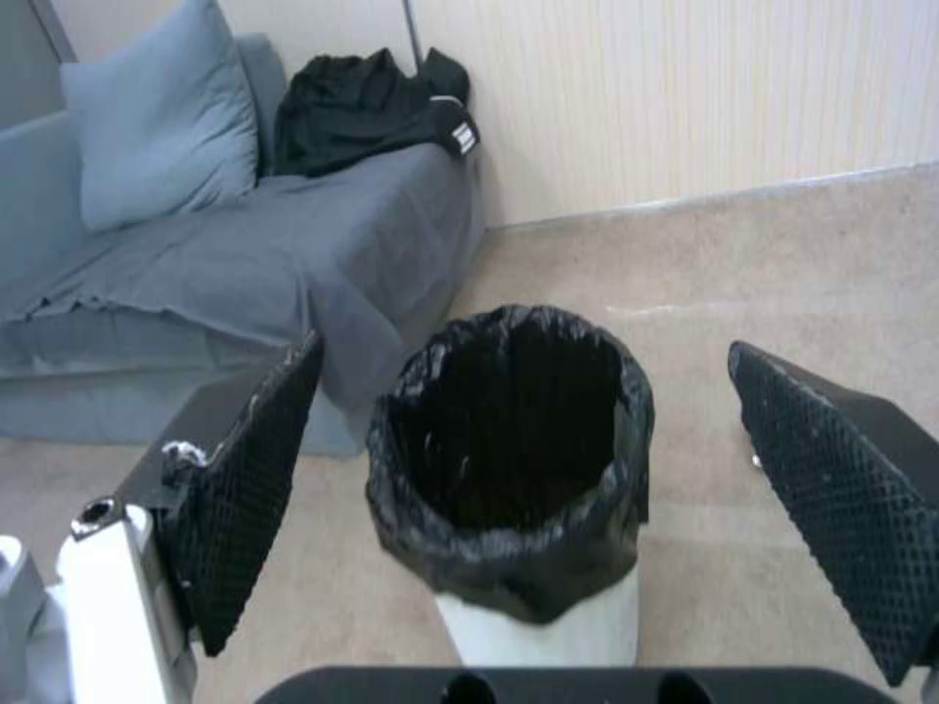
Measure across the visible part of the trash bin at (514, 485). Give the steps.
True span ≈ 22.3 cm
Endpoints: (368, 480), (647, 491)
Apparent span = sqrt((647 - 368)^2 + (491 - 480)^2) = 279 px
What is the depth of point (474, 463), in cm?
55.7
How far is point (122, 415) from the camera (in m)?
1.09
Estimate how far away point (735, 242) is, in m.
1.02
